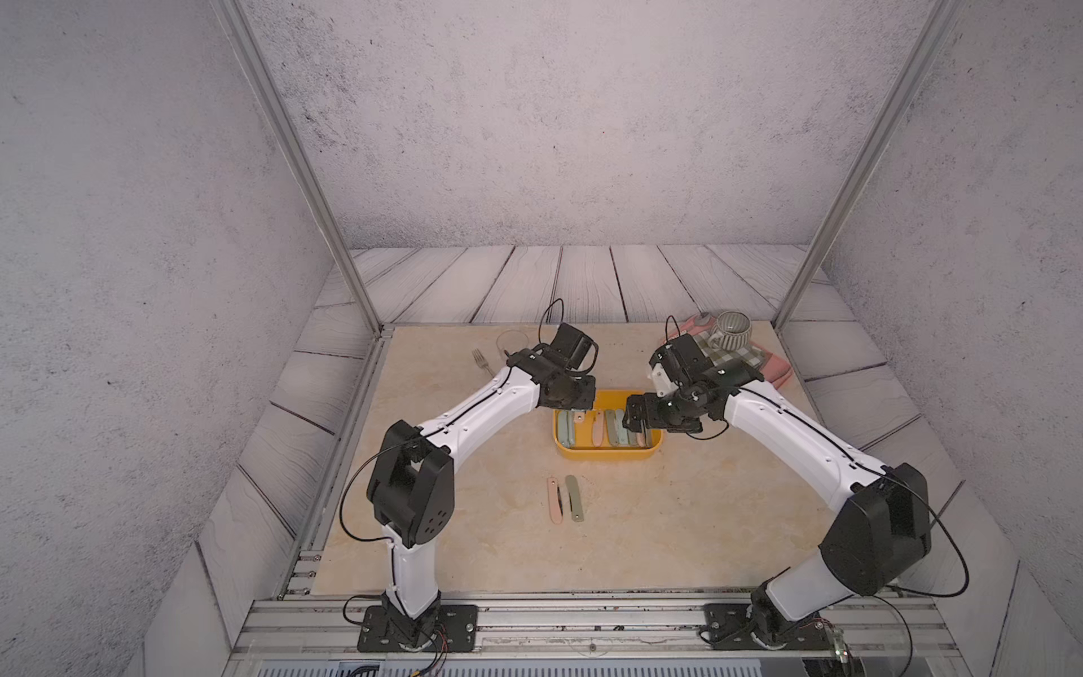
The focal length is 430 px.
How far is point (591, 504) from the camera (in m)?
0.900
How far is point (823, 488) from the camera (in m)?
0.477
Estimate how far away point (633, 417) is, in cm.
75.4
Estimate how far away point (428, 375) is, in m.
1.122
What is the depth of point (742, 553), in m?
0.834
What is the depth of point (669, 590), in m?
0.814
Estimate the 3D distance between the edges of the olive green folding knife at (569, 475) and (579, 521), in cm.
9.7
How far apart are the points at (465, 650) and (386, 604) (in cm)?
18.0
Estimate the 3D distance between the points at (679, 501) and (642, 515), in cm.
8.8
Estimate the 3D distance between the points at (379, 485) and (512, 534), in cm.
41.8
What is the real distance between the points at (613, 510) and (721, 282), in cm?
68.6
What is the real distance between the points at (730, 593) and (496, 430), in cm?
58.6
